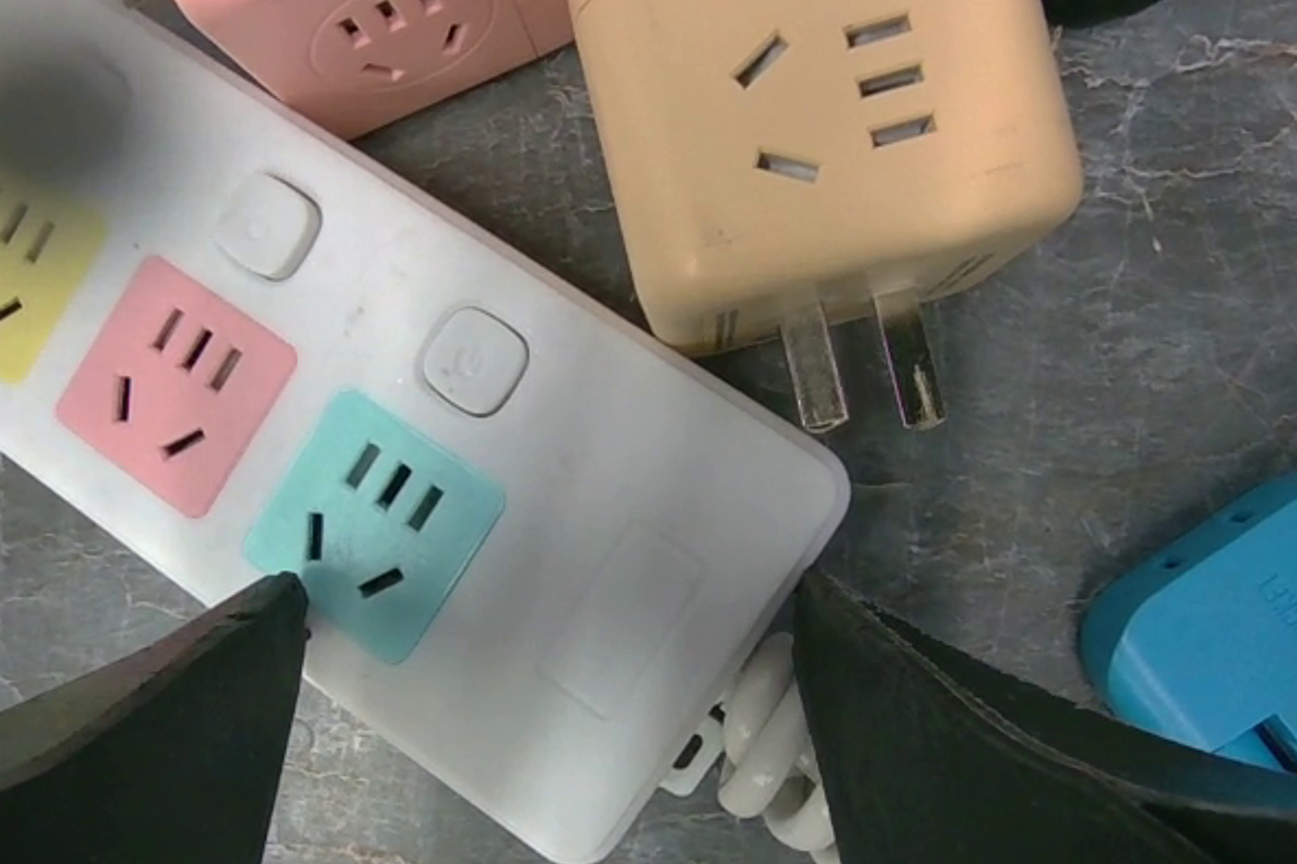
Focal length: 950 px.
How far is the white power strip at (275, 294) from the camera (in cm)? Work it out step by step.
Physical span ≈ 7.4 cm
Edge pixels: (107, 528), (370, 163)
Span in pixels = √((370 - 107)² + (528 - 163)²) = 450 px
Distance = focal length · physical span / span in pixels = 950 · 7.4 / 450 = 15.6 cm
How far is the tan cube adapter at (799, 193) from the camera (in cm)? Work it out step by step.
Physical span ≈ 5.6 cm
Edge pixels: (615, 193), (1079, 193)
Span in pixels = 1079 - 615 = 464 px
Distance = focal length · physical span / span in pixels = 950 · 5.6 / 464 = 11.5 cm
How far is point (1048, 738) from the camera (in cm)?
8.3
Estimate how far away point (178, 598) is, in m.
0.191
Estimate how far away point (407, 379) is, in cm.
14.5
